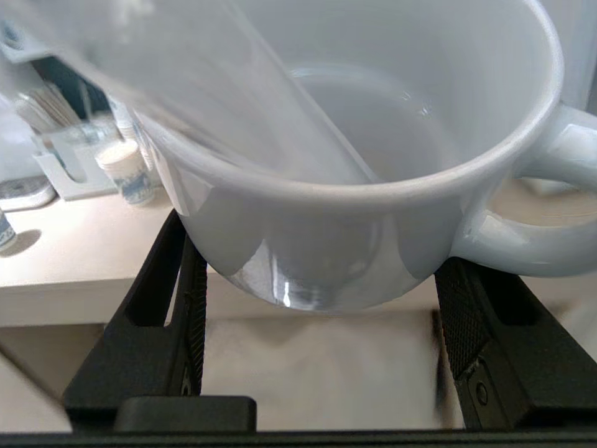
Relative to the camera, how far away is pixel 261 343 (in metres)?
0.81

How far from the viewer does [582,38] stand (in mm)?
403

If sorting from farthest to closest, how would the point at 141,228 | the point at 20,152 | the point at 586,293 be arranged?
1. the point at 20,152
2. the point at 141,228
3. the point at 586,293

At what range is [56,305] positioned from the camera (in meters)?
0.63

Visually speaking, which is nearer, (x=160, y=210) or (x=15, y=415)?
(x=160, y=210)

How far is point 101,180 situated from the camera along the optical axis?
0.77 metres

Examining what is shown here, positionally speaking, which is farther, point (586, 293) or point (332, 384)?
point (332, 384)

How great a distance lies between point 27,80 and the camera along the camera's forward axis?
77.9 cm

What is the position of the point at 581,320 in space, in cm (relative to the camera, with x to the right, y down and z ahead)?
(46.0, 15.7, 67.3)

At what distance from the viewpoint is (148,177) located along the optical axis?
0.70m

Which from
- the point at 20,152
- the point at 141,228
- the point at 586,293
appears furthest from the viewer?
the point at 20,152

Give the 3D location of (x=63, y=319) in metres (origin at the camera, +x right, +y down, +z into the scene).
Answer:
(-0.378, 0.154, 0.640)

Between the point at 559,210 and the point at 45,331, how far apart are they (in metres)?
0.94

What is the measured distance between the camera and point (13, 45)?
694 mm

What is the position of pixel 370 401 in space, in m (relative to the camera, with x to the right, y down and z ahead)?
(0.140, 0.346, 0.801)

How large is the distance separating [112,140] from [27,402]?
58.9cm

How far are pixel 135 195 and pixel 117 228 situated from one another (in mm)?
68

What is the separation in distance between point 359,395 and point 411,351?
13.4cm

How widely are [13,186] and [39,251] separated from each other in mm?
269

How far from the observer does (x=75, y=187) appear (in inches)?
30.73

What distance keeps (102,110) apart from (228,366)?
23.58 inches

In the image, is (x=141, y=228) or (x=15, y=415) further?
(x=15, y=415)

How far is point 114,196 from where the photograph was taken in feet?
2.55
